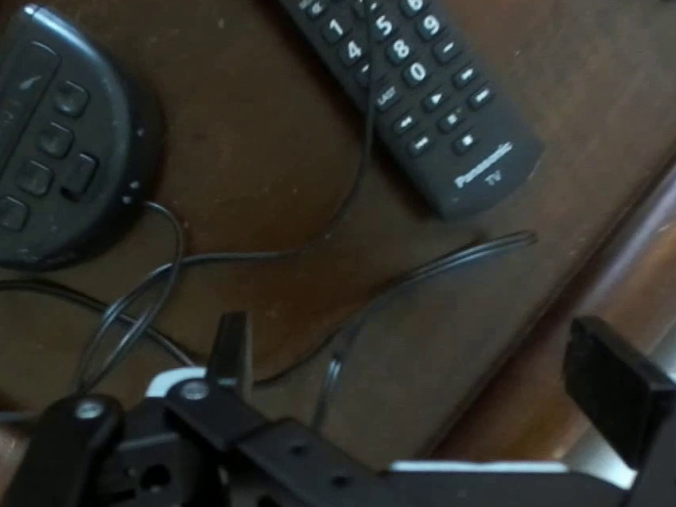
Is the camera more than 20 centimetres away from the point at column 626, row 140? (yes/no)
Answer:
Yes.
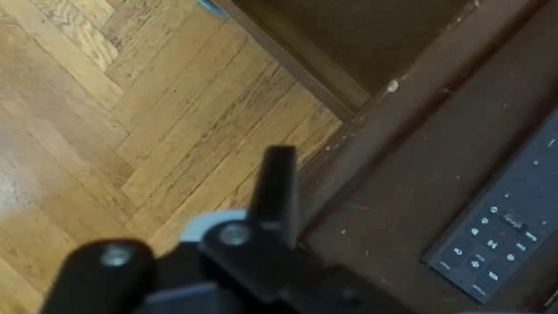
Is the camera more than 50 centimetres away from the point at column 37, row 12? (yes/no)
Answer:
Yes.
